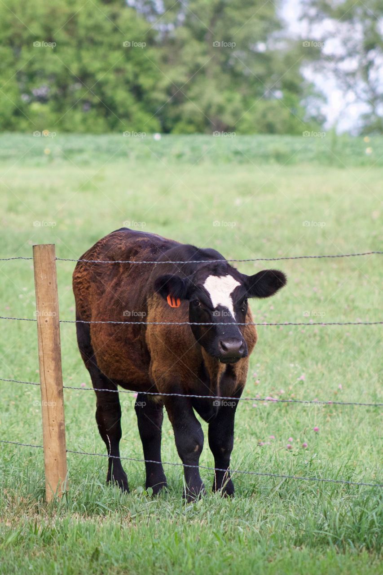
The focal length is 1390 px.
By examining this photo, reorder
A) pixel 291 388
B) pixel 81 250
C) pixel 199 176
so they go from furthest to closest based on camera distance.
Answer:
pixel 199 176 > pixel 81 250 > pixel 291 388

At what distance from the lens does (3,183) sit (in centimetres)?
4450

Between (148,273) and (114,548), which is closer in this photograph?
(114,548)

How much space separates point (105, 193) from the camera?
41500mm

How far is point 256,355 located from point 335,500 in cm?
901

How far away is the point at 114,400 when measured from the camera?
39.4ft

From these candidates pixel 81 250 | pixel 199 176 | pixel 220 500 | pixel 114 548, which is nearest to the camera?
pixel 114 548

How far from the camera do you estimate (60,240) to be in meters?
30.9

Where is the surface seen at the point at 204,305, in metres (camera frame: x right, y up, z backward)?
(0.09, -0.12, -9.46)

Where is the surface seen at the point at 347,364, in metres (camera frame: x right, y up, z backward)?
(1.88, -0.93, -16.69)

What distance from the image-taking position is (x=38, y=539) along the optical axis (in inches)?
316

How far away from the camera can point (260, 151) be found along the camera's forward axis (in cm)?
5956

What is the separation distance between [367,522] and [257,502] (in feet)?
5.22

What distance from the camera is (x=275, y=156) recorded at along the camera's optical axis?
57.2 meters

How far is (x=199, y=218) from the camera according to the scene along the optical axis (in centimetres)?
3516

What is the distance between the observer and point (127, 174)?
157ft

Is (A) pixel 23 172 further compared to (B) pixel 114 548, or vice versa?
(A) pixel 23 172

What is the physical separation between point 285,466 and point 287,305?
10707 mm

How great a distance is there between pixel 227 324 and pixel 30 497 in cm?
184

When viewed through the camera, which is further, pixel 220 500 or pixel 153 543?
pixel 220 500

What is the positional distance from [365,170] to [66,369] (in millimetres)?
31628

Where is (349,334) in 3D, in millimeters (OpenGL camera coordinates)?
(2172, -649, -19031)

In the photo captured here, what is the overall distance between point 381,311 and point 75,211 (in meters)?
18.4
